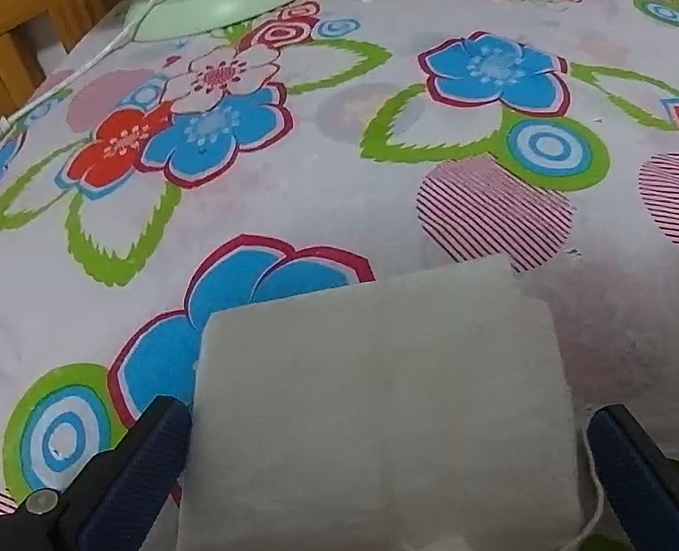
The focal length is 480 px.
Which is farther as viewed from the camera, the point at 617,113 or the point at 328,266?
the point at 617,113

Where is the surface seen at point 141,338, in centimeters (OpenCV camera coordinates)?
(-6.5, 2.1, 14.7)

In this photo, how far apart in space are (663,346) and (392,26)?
231 mm

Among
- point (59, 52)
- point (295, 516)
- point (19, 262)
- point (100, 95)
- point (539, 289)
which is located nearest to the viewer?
point (295, 516)

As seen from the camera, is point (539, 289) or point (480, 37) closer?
point (539, 289)

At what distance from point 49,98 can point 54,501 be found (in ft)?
1.02

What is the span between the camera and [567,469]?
3.22 inches

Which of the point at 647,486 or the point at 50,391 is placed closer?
the point at 647,486

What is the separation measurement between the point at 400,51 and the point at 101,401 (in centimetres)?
21.7

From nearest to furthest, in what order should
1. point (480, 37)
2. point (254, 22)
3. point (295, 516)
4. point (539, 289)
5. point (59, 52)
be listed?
1. point (295, 516)
2. point (539, 289)
3. point (480, 37)
4. point (254, 22)
5. point (59, 52)

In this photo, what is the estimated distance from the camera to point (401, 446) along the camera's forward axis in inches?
3.64

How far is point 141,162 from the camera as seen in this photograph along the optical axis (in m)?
0.21

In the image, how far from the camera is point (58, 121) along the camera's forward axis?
25.3cm

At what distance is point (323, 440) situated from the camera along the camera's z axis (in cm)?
9.7

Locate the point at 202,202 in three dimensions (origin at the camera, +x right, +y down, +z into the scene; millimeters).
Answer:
(-54, -28, 182)

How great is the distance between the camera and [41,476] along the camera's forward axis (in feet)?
0.39

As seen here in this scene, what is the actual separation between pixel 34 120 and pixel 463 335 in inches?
12.07

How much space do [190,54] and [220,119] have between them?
3.82 inches

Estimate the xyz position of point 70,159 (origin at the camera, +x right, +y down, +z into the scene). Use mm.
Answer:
(-145, -60, 221)

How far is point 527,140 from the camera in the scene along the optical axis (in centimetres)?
17.8

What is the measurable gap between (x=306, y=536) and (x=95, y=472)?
4.3cm

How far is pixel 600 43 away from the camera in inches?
8.86

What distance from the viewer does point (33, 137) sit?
0.25 meters
